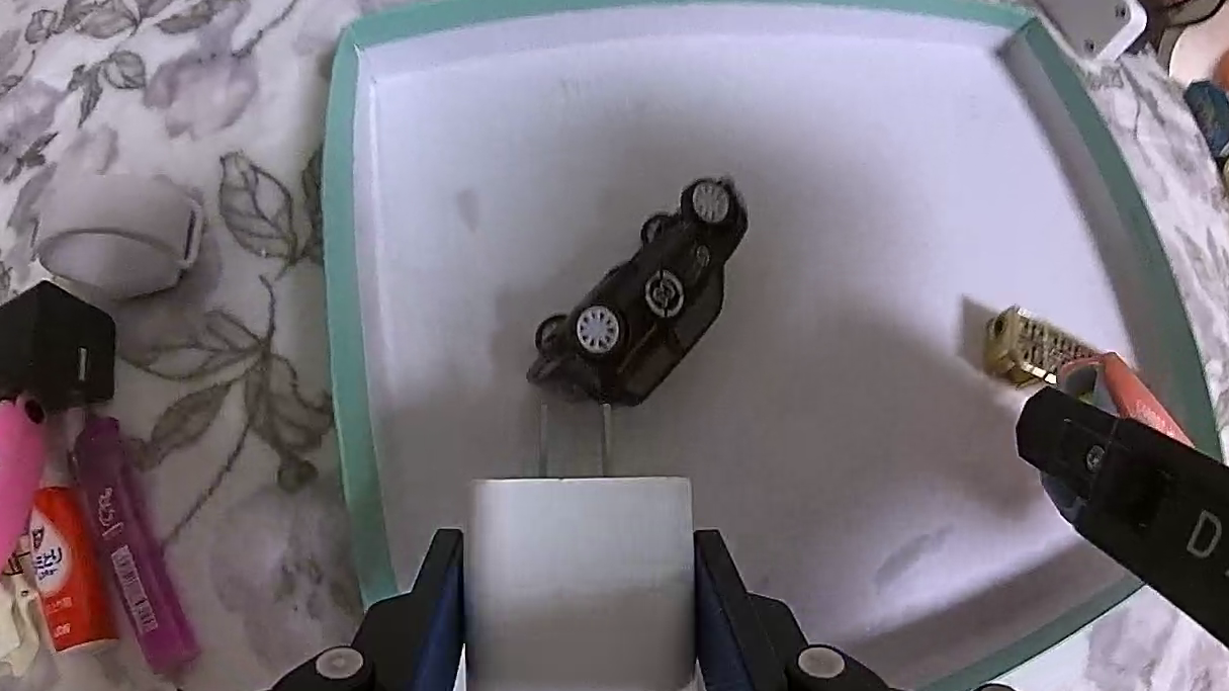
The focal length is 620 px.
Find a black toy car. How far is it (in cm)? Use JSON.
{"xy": [605, 352], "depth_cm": 13.6}
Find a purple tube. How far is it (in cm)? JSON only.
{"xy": [116, 512], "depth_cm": 14.8}
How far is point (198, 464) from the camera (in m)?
0.163
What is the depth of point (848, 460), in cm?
16.4
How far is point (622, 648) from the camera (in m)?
0.101
